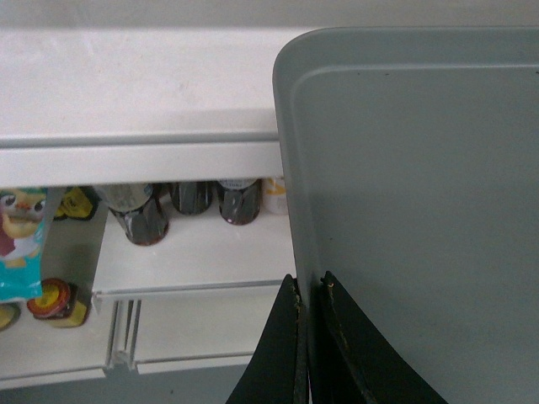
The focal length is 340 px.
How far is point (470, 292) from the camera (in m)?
0.105
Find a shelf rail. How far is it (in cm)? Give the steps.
Position in the image: (144, 161)
Endpoints: (140, 145), (141, 182)
Size in pixels = √((141 − 140)² + (182 − 145)²) = 37 px
Physical size ≈ 2.8 cm
Distance = focal length × physical size / size in pixels = 340 × 2.8 / 37 = 25.7 cm
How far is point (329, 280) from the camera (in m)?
0.088
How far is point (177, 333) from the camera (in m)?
0.707
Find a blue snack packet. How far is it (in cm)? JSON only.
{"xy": [21, 240], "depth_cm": 42.2}
